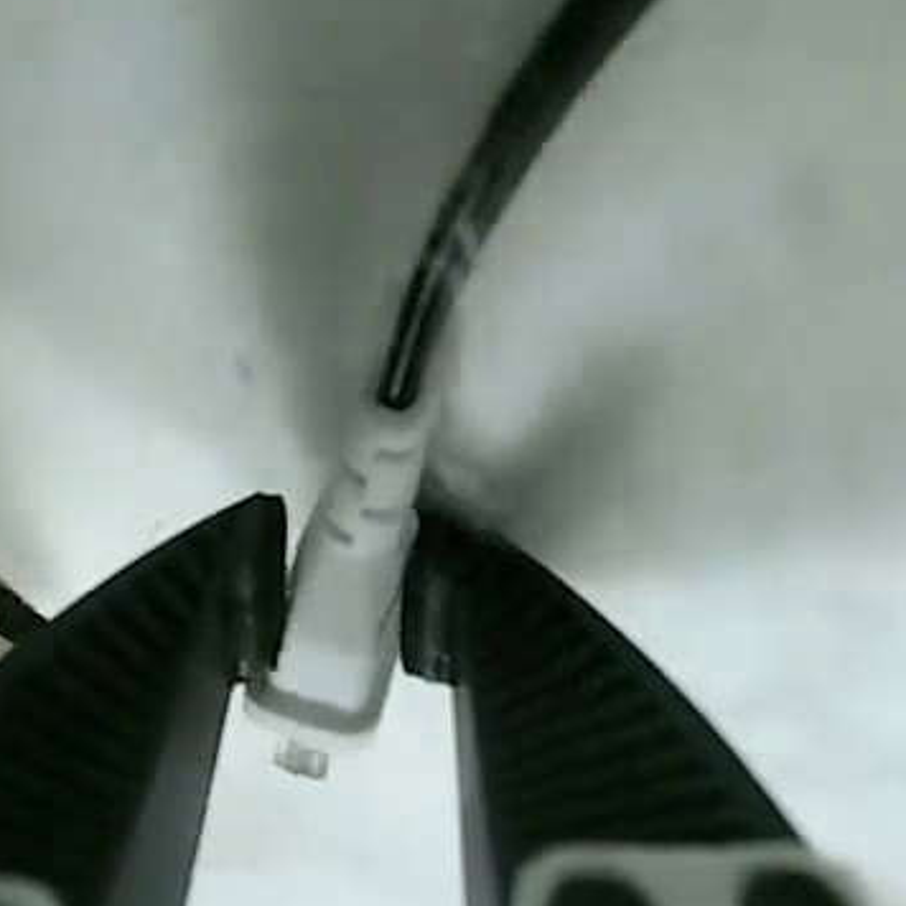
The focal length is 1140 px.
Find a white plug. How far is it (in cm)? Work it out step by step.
Pixel: (324, 693)
Edge pixels: (297, 560), (398, 595)
Size in the image = sqrt((398 - 297)^2 + (595 - 560)^2) = 107 px
True size ≈ 1.1 cm
Distance = focal length * true size / size in the image = 1140 * 1.1 / 107 = 11.7 cm
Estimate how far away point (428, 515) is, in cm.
11.8
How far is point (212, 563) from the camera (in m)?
0.115
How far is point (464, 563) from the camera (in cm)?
11.4
